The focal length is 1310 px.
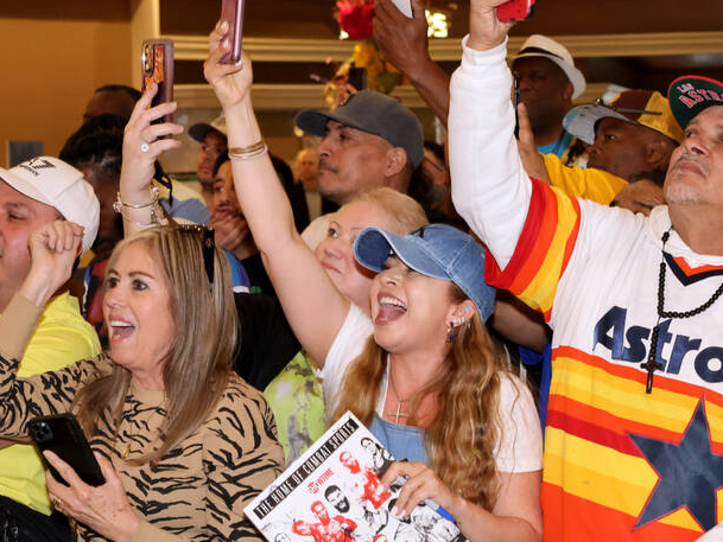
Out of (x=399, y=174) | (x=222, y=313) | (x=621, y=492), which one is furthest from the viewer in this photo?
(x=399, y=174)

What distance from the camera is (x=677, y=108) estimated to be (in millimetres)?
2359

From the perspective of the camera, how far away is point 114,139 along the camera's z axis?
3.46 meters

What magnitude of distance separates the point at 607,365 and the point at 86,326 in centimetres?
119

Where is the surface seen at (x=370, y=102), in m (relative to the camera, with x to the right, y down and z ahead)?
(0.03, -0.46, 3.60)

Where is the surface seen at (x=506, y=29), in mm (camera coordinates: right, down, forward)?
(227, -381, 2047)

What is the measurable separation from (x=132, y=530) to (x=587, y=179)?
173 cm

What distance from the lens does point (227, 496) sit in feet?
7.65

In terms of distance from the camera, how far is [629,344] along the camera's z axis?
6.92 feet

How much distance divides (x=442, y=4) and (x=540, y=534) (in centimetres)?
725

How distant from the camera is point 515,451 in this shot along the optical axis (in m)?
2.20

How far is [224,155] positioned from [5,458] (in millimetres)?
2313

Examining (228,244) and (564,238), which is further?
(228,244)

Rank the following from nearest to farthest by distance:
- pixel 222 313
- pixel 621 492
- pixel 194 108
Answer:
pixel 621 492, pixel 222 313, pixel 194 108

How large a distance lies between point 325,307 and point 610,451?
0.67m

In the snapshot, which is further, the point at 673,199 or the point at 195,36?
the point at 195,36

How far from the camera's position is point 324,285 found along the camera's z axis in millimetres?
2515

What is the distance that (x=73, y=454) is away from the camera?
2.03 metres

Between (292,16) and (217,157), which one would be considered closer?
(217,157)

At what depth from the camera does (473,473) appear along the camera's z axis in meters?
2.17

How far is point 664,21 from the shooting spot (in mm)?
9031

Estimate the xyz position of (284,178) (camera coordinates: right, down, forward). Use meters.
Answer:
(-0.30, -0.37, 5.22)

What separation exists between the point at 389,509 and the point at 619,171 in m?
1.91
